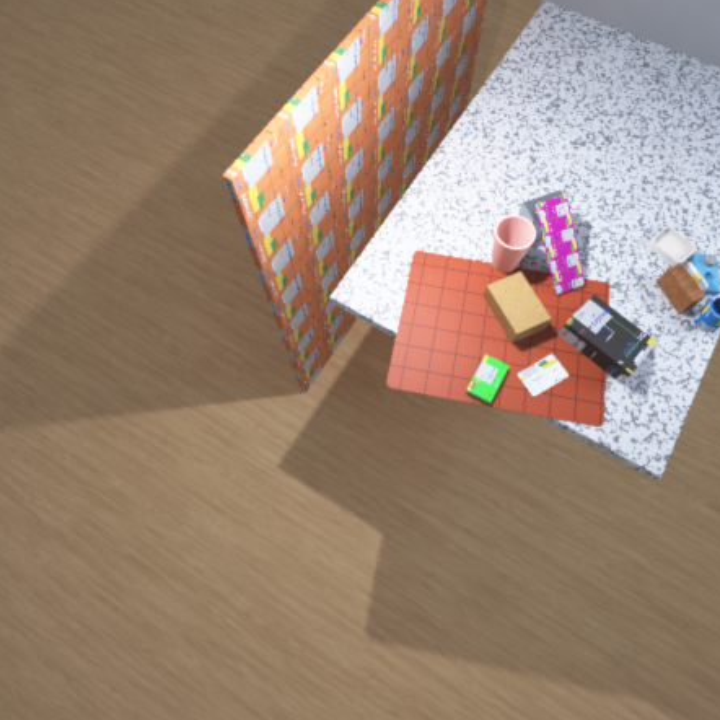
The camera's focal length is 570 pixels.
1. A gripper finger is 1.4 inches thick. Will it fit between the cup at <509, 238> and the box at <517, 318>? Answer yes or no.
no
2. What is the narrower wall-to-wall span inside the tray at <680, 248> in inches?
2.2 inches
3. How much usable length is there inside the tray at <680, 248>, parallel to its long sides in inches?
2.9 inches
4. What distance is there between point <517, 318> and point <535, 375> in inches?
4.6 inches
